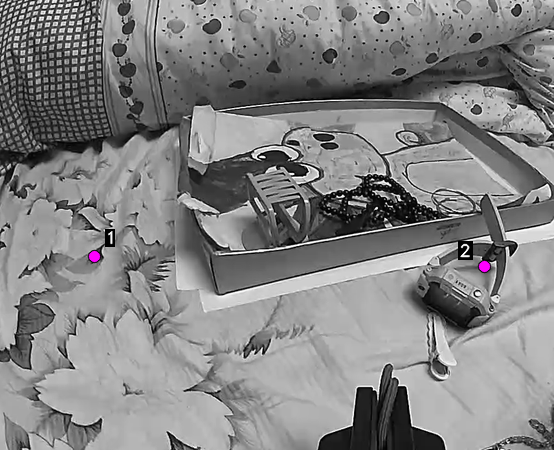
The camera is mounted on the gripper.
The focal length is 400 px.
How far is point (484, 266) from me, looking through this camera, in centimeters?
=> 28.3 cm.
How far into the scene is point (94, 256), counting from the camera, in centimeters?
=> 30.0 cm.
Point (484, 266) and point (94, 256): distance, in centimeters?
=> 31.3 cm.
